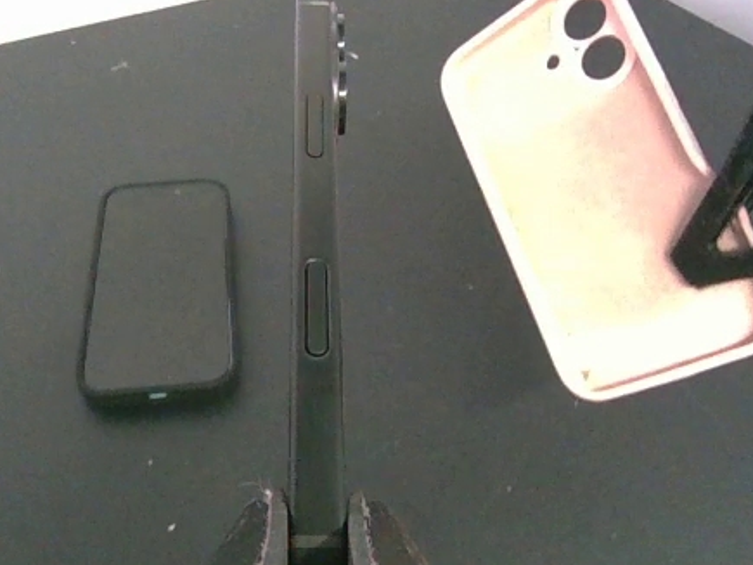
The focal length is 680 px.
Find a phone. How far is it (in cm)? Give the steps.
Position in the image: (160, 311)
Edge pixels: (89, 292), (232, 292)
Apparent size = 232 - 89 = 143 px
Actual size ≈ 7.4 cm
Depth = focal length × actual size / apparent size = 680 × 7.4 / 143 = 35.2 cm
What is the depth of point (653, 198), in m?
0.238
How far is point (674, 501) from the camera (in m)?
0.291
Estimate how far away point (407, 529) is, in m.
0.281
